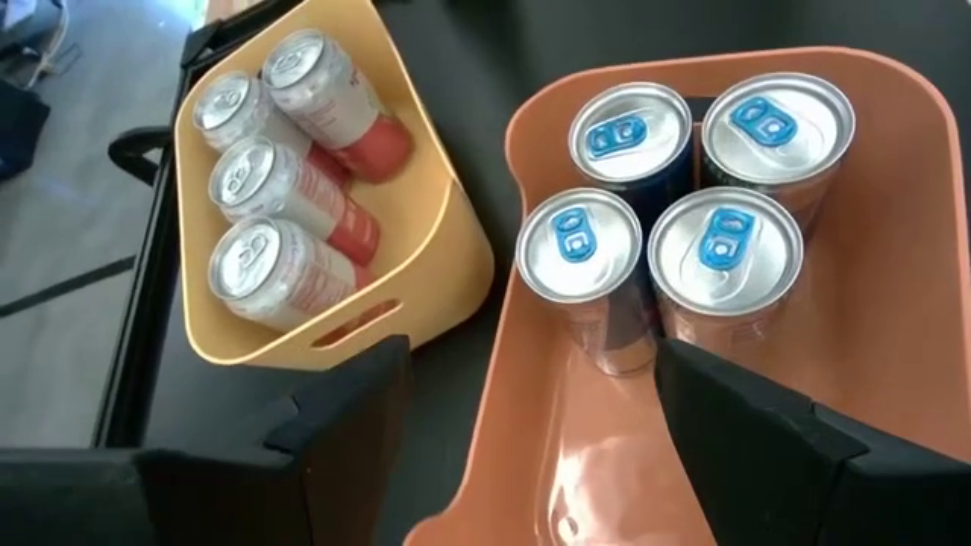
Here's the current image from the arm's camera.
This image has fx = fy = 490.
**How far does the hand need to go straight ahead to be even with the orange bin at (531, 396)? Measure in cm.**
15.0 cm from the fingertips.

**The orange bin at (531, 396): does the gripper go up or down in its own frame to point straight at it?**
Move down.

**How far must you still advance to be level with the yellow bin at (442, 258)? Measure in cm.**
16.2 cm along the approach axis.

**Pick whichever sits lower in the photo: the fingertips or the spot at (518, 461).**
In the photo, the spot at (518, 461) appears lower than the fingertips.

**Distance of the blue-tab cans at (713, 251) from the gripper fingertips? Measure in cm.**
The gap is 10.2 cm.

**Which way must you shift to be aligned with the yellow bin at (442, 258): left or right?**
My answer: left.

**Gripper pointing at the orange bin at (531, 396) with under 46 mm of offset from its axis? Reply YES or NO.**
NO

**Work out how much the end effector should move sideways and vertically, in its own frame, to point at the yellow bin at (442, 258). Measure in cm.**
It's 3.7 cm left and 2.7 cm down.

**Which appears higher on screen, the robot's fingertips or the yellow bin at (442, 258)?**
The yellow bin at (442, 258) is higher in the 2D image.

